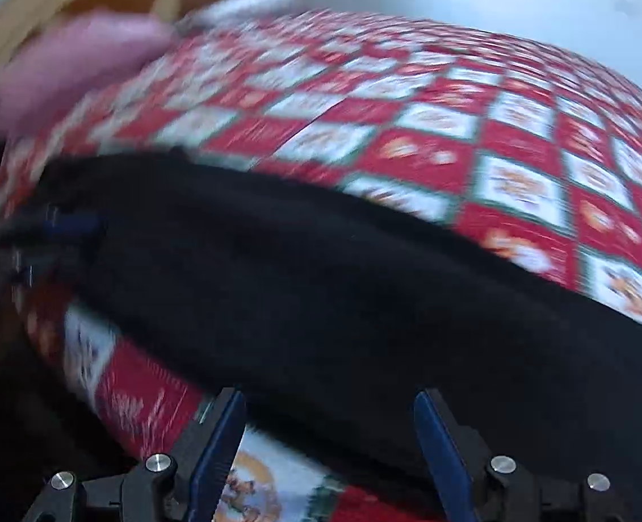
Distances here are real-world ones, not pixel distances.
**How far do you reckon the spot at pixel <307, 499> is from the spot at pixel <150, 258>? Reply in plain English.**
Around 18.9 centimetres.

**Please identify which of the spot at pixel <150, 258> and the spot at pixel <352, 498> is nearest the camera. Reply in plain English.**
That's the spot at pixel <352, 498>.

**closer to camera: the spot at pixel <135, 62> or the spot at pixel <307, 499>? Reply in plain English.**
The spot at pixel <307, 499> is closer to the camera.

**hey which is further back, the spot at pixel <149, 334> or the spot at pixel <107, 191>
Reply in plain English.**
The spot at pixel <107, 191> is the farther one.

